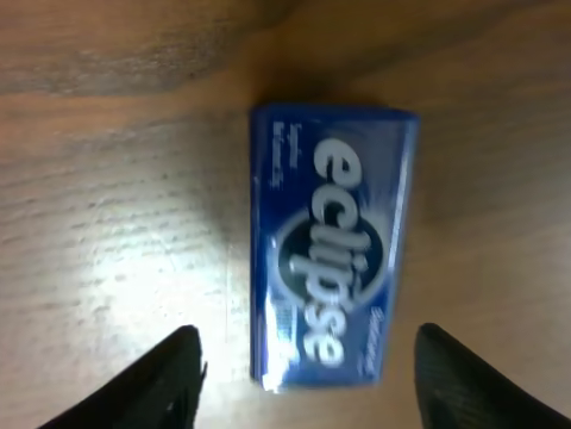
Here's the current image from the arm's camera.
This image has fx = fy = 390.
Question: Quick check: the blue packet wider than 5.8 cm?
Answer: No

Question: Tell me how long the blue packet is, end to end. Use centimeters. Leave out the unit.
Answer: 7.6

